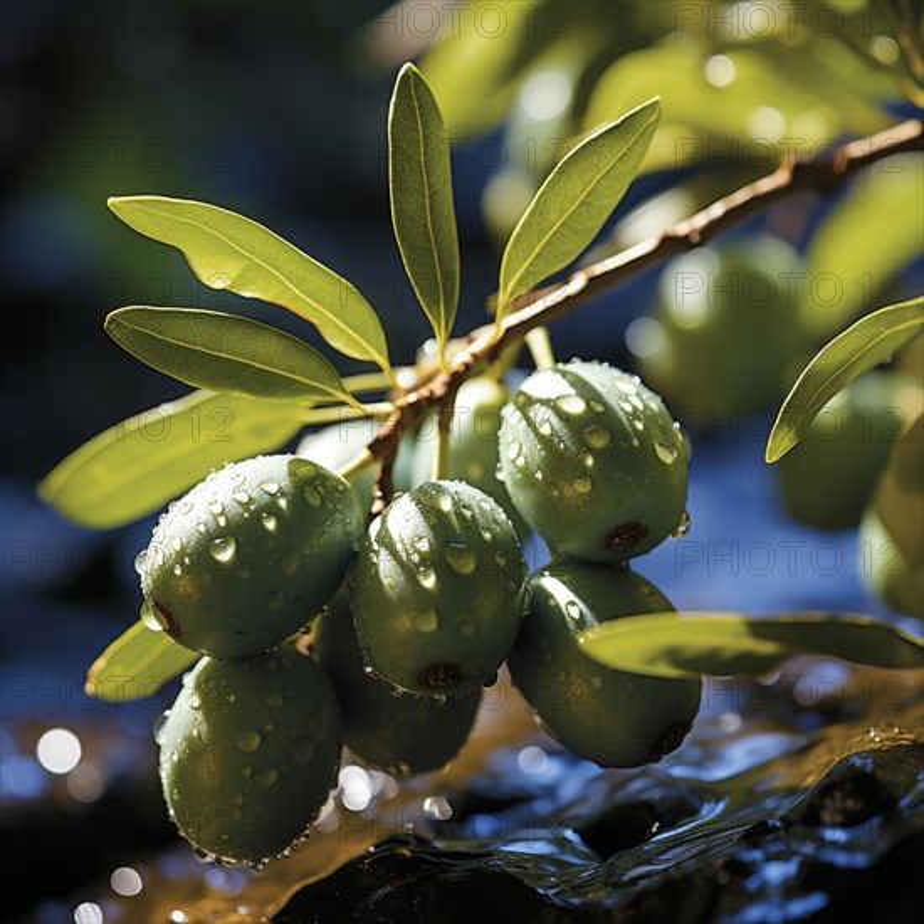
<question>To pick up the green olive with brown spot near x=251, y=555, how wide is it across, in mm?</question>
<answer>To fit around the green olive with brown spot near x=251, y=555, the fingers should spread 17 mm.</answer>
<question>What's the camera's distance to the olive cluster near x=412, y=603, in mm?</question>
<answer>The olive cluster near x=412, y=603 sits 195 mm from the camera.</answer>
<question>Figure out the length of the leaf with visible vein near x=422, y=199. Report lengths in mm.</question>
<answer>A ruler laid along the leaf with visible vein near x=422, y=199 would read about 31 mm.</answer>
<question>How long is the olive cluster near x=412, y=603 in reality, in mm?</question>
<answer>The estimated length of the olive cluster near x=412, y=603 is 59 mm.</answer>
